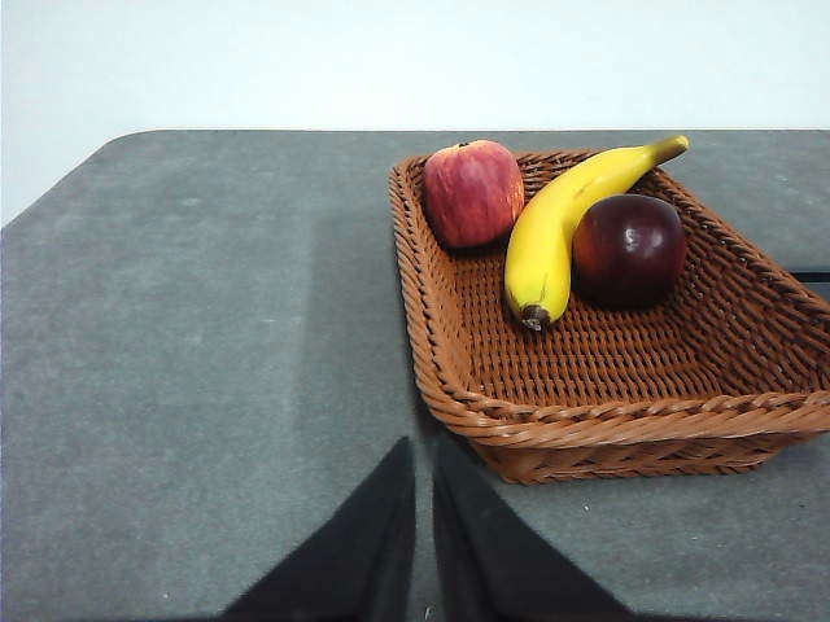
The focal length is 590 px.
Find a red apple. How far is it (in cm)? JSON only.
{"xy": [475, 192], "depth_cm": 38.1}
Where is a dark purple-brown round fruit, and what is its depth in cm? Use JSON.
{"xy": [630, 249], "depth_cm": 33.3}
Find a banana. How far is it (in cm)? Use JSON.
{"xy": [557, 227], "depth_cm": 36.9}
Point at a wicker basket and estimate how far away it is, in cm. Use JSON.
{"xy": [608, 389], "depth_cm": 30.4}
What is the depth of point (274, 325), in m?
0.361
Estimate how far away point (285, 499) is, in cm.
25.3
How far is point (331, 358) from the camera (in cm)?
33.5
